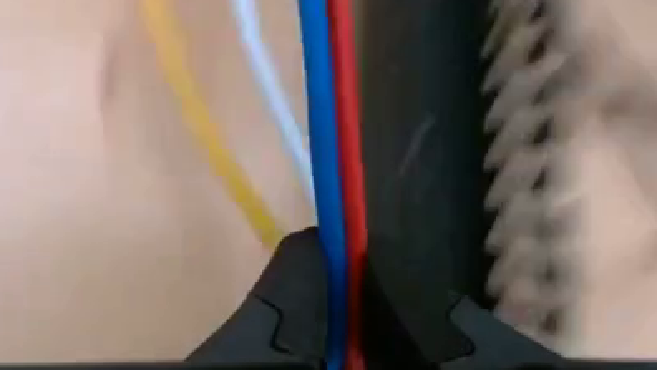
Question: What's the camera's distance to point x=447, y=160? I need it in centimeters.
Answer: 20.2 cm

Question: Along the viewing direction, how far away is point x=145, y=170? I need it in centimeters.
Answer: 16.5 cm

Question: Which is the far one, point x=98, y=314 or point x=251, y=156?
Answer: point x=251, y=156

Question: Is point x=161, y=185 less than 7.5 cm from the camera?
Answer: no

